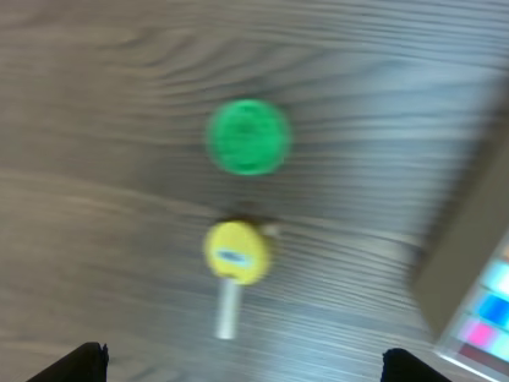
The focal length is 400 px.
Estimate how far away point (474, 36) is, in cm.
25.6
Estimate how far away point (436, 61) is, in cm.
26.4
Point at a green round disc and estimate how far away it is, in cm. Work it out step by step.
Location: (248, 130)
Opposite edges: (248, 99), (248, 174)
Apparent size = 174 − 99 = 75 px
Real size ≈ 5.0 cm
Distance = focal length × real size ÷ apparent size = 400 × 5.0 ÷ 75 = 26.7 cm
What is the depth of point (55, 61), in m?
0.31
